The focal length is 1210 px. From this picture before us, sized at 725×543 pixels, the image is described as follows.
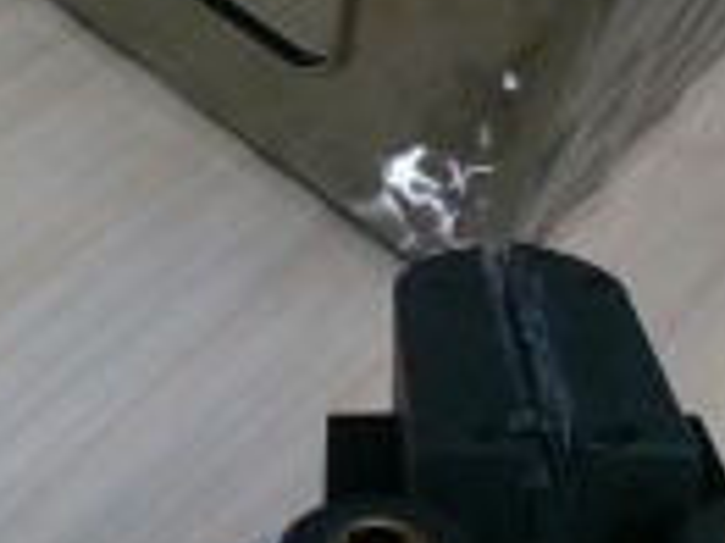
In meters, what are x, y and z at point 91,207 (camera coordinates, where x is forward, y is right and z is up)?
(0.210, -0.047, 0.011)

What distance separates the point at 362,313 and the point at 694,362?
0.058 m

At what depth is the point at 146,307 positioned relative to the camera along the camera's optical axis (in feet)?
0.656

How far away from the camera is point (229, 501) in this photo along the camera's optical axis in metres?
0.182

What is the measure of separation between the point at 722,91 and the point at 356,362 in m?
0.102

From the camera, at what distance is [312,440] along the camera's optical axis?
18.9 centimetres

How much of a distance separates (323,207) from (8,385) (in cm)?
6.3

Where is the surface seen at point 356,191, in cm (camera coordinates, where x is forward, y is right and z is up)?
(20.6, -0.1, 1.4)

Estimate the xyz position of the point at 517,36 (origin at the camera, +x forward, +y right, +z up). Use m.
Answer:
(0.156, 0.020, 0.031)

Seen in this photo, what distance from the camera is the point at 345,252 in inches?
8.30

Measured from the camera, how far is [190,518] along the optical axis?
0.180 metres

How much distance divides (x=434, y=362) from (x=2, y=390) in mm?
119

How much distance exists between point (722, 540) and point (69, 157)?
166 millimetres

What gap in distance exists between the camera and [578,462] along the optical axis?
7.6cm

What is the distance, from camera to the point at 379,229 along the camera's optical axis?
0.688ft

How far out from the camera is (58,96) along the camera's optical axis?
0.732 feet

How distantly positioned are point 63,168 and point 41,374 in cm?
4.1

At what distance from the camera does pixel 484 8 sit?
0.156 metres
